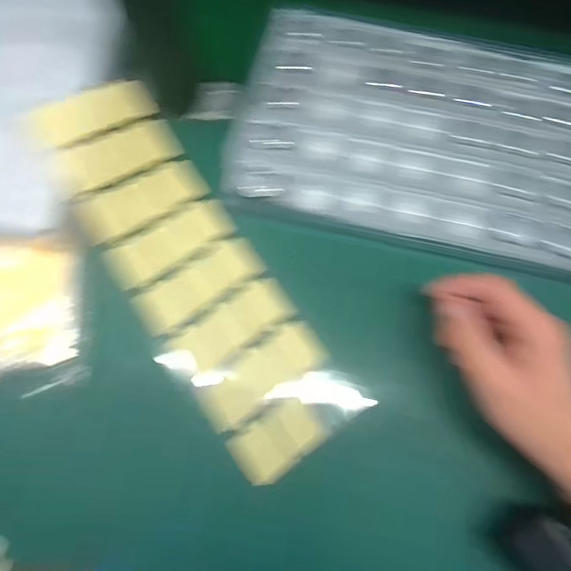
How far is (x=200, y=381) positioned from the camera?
1.173 ft

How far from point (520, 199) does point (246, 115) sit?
0.248 metres

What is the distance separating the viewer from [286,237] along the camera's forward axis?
38.8cm

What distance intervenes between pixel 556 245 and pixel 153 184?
0.330 meters

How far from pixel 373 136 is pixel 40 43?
13.05 inches

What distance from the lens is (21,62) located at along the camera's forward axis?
422mm

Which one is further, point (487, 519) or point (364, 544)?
point (364, 544)

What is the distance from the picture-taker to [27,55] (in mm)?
425

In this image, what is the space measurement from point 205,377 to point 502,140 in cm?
32.2

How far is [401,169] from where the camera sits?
0.391 meters

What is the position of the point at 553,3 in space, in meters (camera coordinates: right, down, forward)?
(0.587, -0.617, 0.926)

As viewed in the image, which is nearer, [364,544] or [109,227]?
[109,227]

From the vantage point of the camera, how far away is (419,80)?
16.60 inches

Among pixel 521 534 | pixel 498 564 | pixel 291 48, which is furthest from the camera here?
pixel 291 48

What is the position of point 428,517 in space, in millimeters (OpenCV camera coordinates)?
(113, 178, 399)

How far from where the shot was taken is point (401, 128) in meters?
0.397

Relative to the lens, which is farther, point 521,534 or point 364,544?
point 364,544

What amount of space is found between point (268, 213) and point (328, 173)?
0.203 ft

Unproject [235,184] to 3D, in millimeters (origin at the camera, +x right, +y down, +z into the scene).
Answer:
(-42, -88, 386)

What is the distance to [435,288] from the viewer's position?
328 mm

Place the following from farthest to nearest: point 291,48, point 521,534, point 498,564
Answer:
point 291,48 > point 498,564 > point 521,534

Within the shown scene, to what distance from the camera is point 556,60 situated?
0.423 meters

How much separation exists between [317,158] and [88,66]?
0.255 meters
